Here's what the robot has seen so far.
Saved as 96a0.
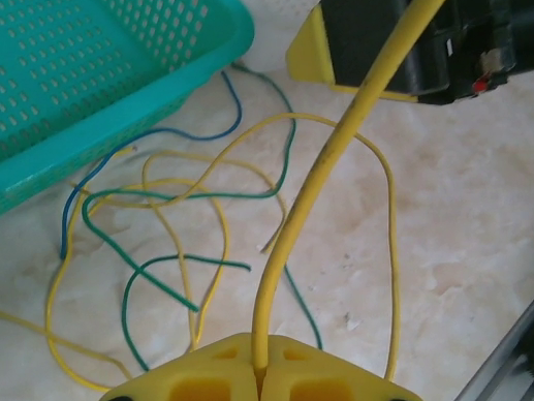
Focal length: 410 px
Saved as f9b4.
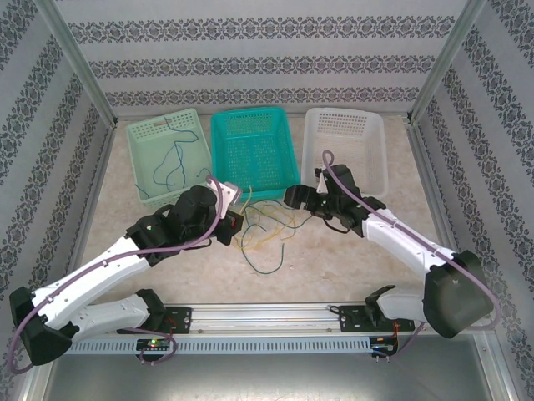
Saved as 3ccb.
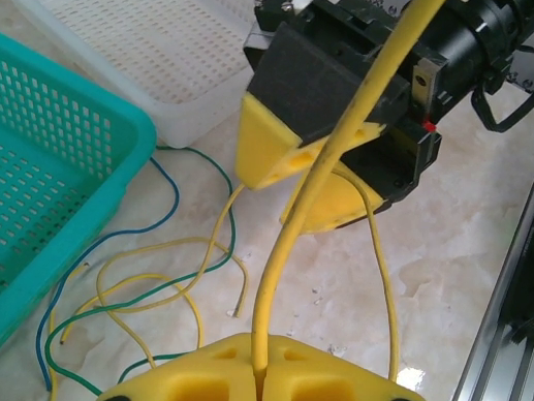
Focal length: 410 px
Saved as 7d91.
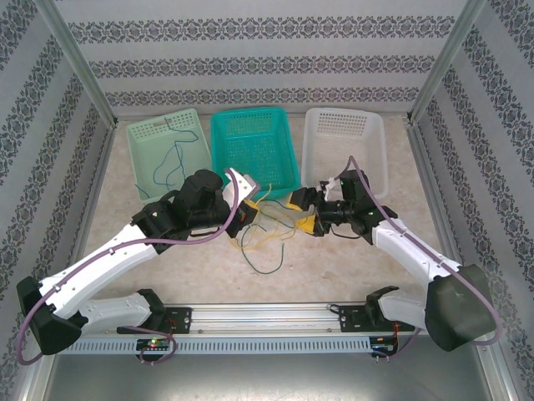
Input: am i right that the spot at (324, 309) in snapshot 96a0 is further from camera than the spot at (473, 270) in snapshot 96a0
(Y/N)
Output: N.
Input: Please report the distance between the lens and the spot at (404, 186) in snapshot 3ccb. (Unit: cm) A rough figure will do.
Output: 25 cm.
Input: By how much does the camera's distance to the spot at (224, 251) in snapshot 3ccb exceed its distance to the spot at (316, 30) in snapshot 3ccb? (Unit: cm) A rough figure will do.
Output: 20 cm.
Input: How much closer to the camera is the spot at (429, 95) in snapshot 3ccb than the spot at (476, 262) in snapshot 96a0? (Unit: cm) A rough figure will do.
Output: 21 cm.
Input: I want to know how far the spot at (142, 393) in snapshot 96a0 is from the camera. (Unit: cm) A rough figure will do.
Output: 6 cm.
